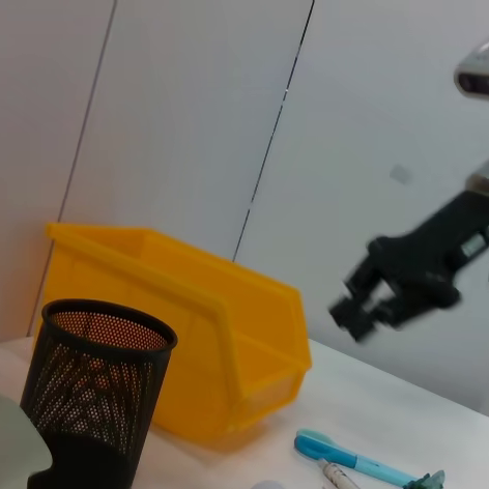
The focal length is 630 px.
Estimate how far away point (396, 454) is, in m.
0.60
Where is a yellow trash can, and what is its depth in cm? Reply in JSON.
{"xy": [200, 332], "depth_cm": 47.2}
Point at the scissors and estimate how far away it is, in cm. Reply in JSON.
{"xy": [346, 456], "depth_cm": 53.8}
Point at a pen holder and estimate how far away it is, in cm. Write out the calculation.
Pixel: (97, 390)
Edges: (24, 389), (151, 419)
Span in pixels = √((151 - 24)² + (419 - 389)²) = 130 px
Physical span ≈ 7.7 cm
Depth = focal length · physical span / span in pixels = 630 · 7.7 / 130 = 37.3 cm
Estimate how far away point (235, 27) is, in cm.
74.5
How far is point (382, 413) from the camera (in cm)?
69.1
